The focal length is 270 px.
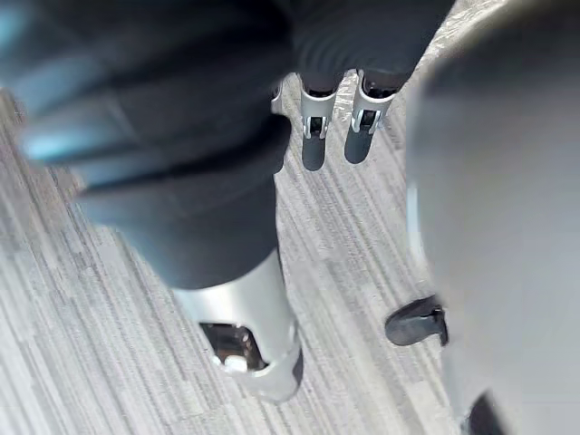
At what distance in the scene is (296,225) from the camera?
0.60 meters

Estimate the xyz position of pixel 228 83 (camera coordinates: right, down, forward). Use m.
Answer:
(-0.008, -0.022, 0.042)

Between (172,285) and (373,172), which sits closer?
(172,285)

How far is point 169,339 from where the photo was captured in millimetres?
725

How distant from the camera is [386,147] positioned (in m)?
0.54

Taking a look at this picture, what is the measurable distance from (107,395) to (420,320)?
2.908 ft

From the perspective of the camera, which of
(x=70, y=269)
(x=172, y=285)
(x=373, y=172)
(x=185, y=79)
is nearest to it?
(x=185, y=79)

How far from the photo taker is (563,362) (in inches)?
5.08

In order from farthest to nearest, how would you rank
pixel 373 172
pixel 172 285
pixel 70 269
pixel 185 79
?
1. pixel 70 269
2. pixel 373 172
3. pixel 172 285
4. pixel 185 79

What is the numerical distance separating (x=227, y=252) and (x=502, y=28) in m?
0.21

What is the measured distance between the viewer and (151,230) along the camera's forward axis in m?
0.05

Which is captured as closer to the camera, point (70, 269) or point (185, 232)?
point (185, 232)

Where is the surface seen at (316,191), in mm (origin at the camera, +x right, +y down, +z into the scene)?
(76, -78, 587)

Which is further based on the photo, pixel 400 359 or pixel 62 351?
pixel 62 351

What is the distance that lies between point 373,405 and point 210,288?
2.206 ft

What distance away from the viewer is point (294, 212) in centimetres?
60.5

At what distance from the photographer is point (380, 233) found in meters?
0.56

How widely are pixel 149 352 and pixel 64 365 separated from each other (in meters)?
0.34

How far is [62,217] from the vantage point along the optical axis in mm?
801

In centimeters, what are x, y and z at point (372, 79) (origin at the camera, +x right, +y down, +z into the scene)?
(3.5, -5.7, 10.6)

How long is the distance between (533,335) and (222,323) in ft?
0.55

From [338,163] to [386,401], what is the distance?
509 mm

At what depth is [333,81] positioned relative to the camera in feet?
0.34
